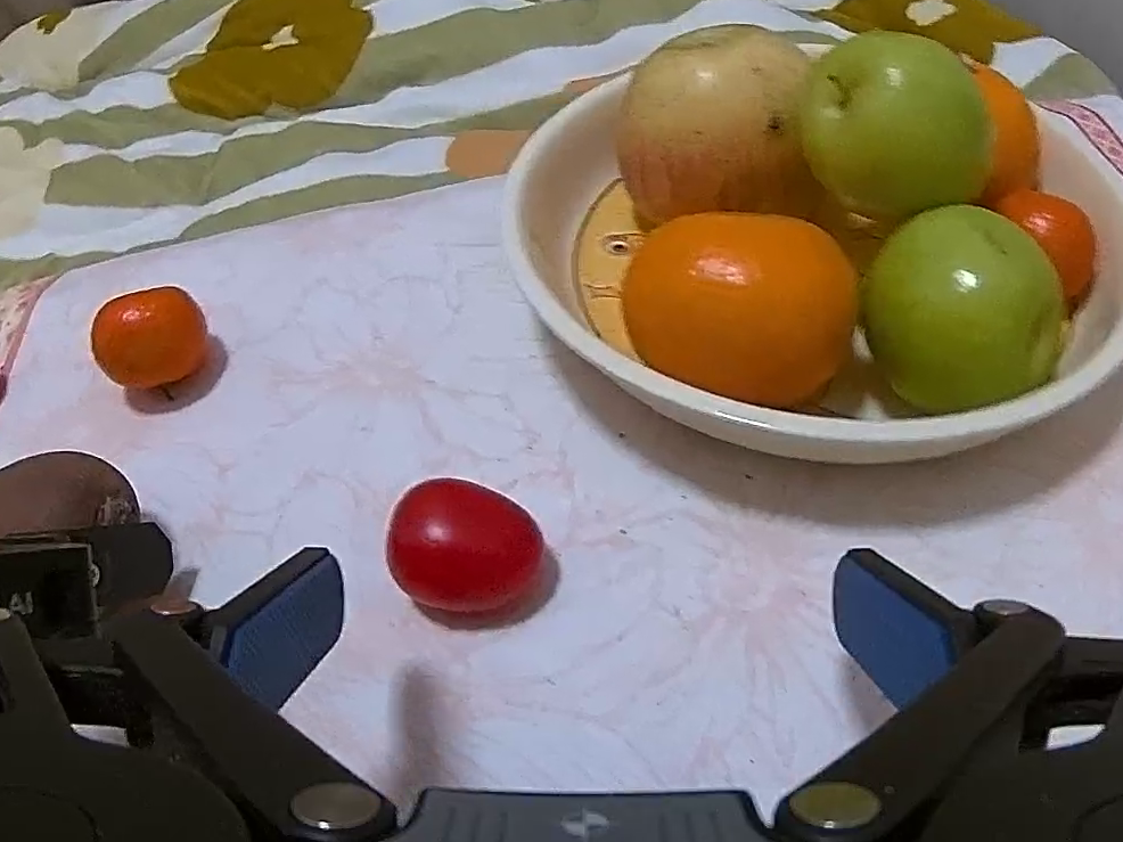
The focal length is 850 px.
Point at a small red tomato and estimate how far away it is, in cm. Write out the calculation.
Position in the image: (465, 549)
Edge pixels: (389, 527), (539, 570)
Size in the image = sqrt((539 - 389)**2 + (570 - 527)**2) = 156 px
True size ~ 3.5 cm
Depth = focal length * true size / size in the image = 850 * 3.5 / 156 = 19.1 cm
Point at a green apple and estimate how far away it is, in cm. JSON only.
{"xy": [958, 296], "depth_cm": 18.2}
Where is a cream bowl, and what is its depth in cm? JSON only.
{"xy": [566, 169], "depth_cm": 27.8}
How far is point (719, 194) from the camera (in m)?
0.238
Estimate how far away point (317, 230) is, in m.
0.309
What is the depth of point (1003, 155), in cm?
23.8
